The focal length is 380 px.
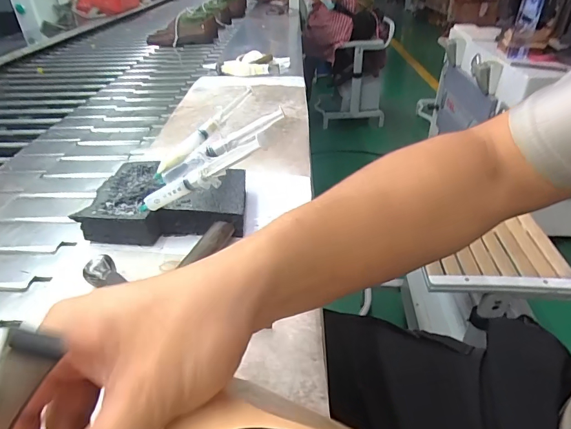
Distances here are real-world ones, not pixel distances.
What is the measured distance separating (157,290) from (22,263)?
381 millimetres

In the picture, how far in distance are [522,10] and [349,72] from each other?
135.5 centimetres

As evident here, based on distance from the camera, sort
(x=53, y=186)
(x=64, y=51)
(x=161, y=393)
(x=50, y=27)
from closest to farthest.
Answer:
(x=161, y=393)
(x=53, y=186)
(x=64, y=51)
(x=50, y=27)

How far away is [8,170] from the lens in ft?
2.180

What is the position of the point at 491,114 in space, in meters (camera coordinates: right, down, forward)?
(0.730, -0.356, 1.364)

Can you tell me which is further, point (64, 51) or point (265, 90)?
point (64, 51)

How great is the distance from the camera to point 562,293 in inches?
27.79

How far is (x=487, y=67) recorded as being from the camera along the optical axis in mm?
1346

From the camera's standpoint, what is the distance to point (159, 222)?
1.325ft

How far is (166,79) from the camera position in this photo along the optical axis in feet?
3.711

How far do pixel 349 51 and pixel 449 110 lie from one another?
0.929 meters

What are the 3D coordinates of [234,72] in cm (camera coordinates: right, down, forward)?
(-12.5, -34.6, 93.9)

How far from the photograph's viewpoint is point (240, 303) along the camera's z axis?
18.7 cm

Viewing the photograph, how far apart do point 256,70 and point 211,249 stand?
652 mm

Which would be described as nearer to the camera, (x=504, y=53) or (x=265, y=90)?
(x=265, y=90)

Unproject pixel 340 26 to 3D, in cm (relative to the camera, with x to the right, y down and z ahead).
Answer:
(32.0, -108.7, 222.8)

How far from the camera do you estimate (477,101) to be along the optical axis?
1.494 meters

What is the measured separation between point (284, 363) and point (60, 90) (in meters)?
1.100

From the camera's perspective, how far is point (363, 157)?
2225 mm

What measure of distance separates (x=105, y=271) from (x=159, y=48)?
4.484ft

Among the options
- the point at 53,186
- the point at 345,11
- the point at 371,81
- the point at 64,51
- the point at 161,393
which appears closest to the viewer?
the point at 161,393

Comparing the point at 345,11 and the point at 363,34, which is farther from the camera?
the point at 363,34

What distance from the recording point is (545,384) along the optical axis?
381 millimetres
